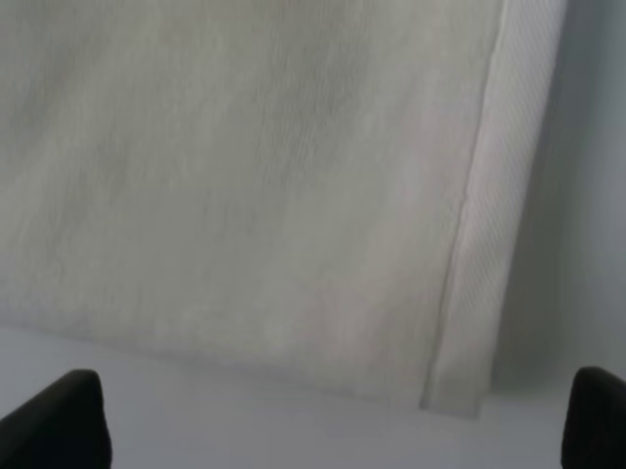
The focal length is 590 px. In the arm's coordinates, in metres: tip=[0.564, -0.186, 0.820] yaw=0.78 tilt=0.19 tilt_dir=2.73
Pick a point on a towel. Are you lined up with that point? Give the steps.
Towel: at (255, 187)
Spot straight below the gripper: (342, 270)
Offset right in the picture: about -0.031 m
Offset up in the picture: about 0.030 m
Picture right, in the arm's axes = (cos(yaw), sin(yaw)) = (cos(0.78), sin(0.78)) = (0.711, 0.703)
Picture up, in the arm's axes = (-sin(yaw), cos(yaw)) = (-0.703, 0.711)
Move = offset right * picture right + offset up * picture up = -0.031 * (0.711, 0.703) + 0.030 * (-0.703, 0.711) = (-0.043, 0.000) m
New position = tip + move = (0.564, -0.186) + (-0.043, 0.000) = (0.521, -0.186) m
Distance to move = sqrt((-0.043)^2 + 0.000^2) = 0.043 m
Lined up (within 0.02 m)? 0.043 >= 0.02, so no
